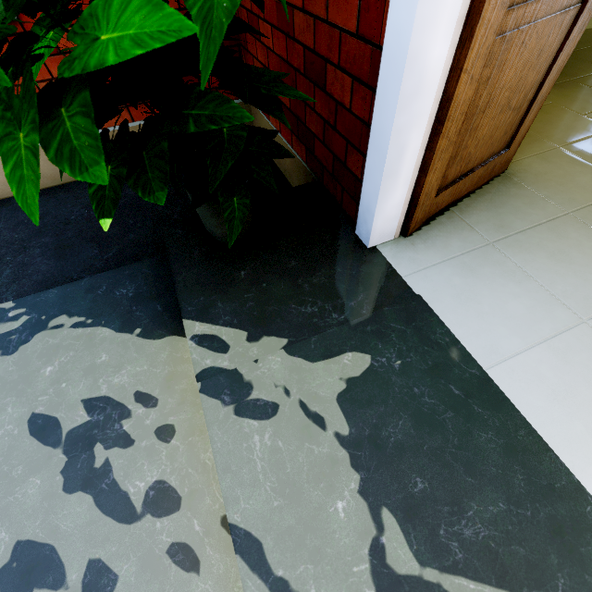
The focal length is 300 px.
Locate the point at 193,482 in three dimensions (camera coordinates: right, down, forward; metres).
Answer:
(-0.38, 0.69, 1.10)

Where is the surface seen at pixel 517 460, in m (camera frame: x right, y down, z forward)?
(0.69, 0.51, 0.92)

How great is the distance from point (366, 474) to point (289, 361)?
453 mm

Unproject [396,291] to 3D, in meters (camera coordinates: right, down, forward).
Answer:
(0.45, -0.02, 1.33)

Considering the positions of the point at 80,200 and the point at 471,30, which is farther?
the point at 80,200

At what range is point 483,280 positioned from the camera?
134cm

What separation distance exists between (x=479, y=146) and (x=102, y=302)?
2.10m

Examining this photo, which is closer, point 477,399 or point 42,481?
point 477,399

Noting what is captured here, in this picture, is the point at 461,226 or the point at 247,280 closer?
the point at 247,280

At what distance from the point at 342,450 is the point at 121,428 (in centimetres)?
91

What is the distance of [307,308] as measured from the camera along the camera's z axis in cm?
129

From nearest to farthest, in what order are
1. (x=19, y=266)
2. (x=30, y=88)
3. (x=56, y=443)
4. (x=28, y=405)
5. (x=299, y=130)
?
(x=30, y=88)
(x=56, y=443)
(x=28, y=405)
(x=299, y=130)
(x=19, y=266)

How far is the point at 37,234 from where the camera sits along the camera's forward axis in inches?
87.7

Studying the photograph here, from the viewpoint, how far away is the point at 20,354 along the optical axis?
4.77 feet

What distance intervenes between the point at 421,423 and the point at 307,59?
173cm

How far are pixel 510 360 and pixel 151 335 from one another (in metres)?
1.58

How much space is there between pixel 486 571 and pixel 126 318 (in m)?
1.70

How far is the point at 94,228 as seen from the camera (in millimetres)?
2240

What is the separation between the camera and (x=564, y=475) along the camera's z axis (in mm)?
893

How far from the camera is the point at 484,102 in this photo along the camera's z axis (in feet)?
3.91

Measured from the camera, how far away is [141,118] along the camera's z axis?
8.20 feet

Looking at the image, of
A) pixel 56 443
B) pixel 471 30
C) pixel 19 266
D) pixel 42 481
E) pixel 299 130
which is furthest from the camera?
pixel 19 266

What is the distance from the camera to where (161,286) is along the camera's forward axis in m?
1.67
